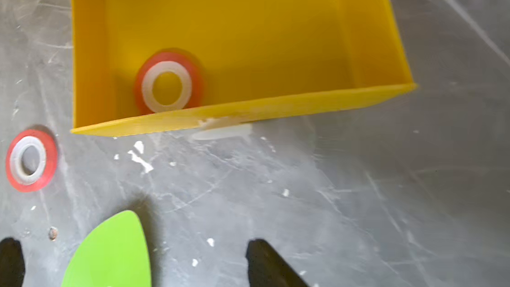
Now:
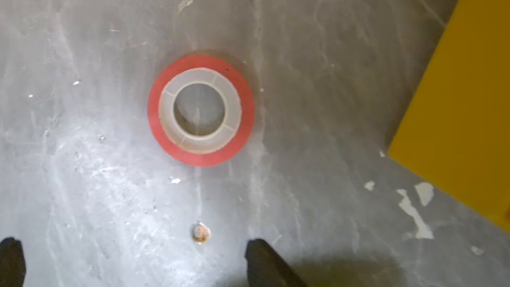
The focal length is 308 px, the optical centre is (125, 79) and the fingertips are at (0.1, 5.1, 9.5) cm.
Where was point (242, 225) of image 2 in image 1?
[70, 215]
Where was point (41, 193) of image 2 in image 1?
out of view
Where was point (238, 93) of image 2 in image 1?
[42, 141]
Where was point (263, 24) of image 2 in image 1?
[48, 104]
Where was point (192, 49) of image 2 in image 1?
[21, 131]
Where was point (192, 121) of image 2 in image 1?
[32, 168]
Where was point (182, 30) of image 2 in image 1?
[16, 124]
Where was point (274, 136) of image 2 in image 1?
[69, 155]
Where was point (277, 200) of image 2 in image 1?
[81, 190]
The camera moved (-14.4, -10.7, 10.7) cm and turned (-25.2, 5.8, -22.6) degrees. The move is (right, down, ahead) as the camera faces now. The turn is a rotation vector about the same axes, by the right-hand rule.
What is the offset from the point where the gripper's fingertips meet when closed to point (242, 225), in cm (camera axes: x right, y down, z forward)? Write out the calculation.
Same point in image 1: (70, 215)
Lens distortion: small
Corrected for the turn = (70, 215) rotated by (25.2, -5.8, 22.6) degrees = (22, 41)
Disparity in x = 22 - 242 = -220 px
Pixels from centre = 22 - 125 = -103 px
Depth = (focal length * move right - pixels from centre * move ahead) / disparity = (308 * (-14.4) - (-103) * 10.7) / (-220) = (-4435.2 - (-1102.1)) / (-220) = -3333.1 / (-220) = 15.2 cm
Right of the camera: about 5.8 cm
Down from the camera: about 6.7 cm
Offset = (right, down, depth) - fingertips = (5.8, 6.7, 15.2) - (0.1, 5.1, 9.5) = (5.7, 1.6, 5.7) cm
Between the fingers? no
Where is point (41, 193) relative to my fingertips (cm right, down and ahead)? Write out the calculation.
Same point in image 1: out of view, so can't triangulate
Depth: about 17.9 cm
Right of the camera: about -5.0 cm
Down from the camera: about 6.2 cm
Offset = (right, down, depth) - fingertips = (-5.0, 6.2, 17.9) - (0.1, 5.1, 9.5) = (-5.1, 1.1, 8.4) cm
Between the fingers? no
